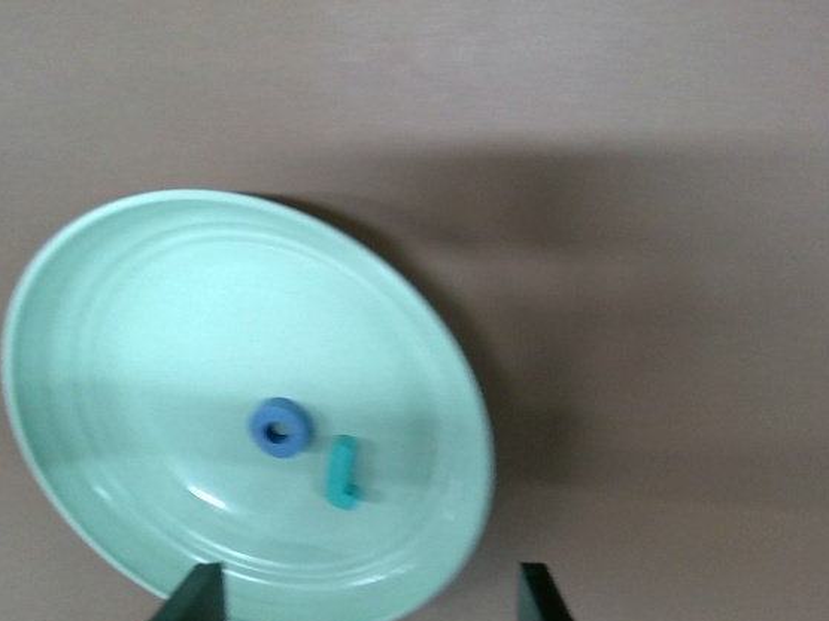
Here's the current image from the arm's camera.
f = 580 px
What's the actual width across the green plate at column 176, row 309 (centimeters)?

19.3

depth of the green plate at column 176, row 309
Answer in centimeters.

22.5

